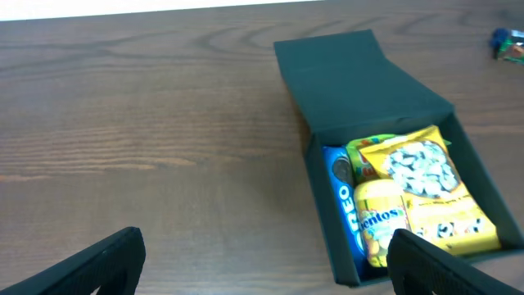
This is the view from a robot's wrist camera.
The gripper lines up with the Oreo pack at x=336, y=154 by moving to the right.
In the image, the sideways direction away from the box at x=361, y=99 for the gripper is left.
Sliding the box at x=361, y=99 over to the Oreo pack would move it in the image in this vertical direction: down.
